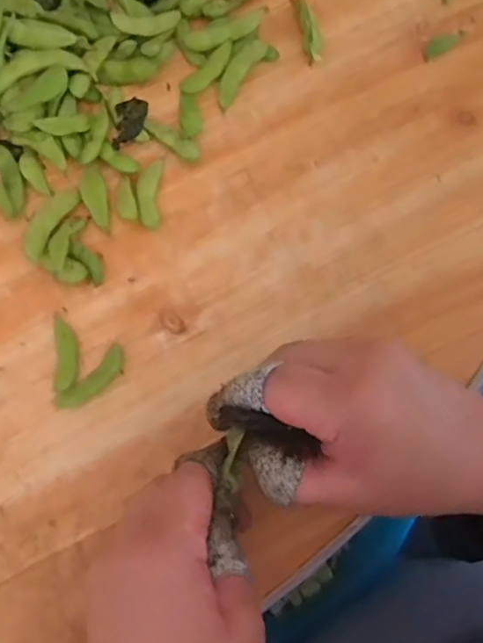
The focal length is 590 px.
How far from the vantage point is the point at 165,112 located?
0.377m

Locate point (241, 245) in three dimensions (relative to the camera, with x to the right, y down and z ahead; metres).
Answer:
(0.000, -0.047, 0.363)

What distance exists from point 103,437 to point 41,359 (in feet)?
0.191

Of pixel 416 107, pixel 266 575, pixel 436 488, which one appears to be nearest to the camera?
pixel 436 488

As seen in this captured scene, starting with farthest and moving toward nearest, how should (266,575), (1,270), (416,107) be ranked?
(416,107) → (1,270) → (266,575)

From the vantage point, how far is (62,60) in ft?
1.151

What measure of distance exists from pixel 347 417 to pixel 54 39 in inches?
11.46

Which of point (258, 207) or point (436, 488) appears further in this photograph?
point (258, 207)

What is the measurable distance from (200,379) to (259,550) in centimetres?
9.7

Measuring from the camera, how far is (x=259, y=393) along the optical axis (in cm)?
25.4

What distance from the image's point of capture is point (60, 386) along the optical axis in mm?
332

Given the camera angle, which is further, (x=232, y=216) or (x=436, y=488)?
(x=232, y=216)

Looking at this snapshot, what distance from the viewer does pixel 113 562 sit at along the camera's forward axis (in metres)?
0.228

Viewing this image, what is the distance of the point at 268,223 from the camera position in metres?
0.366

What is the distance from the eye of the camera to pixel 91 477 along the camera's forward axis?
32.7 cm

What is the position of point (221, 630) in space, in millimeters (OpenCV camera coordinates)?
(-8, 113, 221)

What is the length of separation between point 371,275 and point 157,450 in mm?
165

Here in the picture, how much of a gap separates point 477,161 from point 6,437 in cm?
33.6

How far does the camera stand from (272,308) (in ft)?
1.160

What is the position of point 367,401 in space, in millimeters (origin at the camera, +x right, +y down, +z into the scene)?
(51, 33, 244)

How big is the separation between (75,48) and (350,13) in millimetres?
193

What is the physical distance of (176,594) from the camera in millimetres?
217
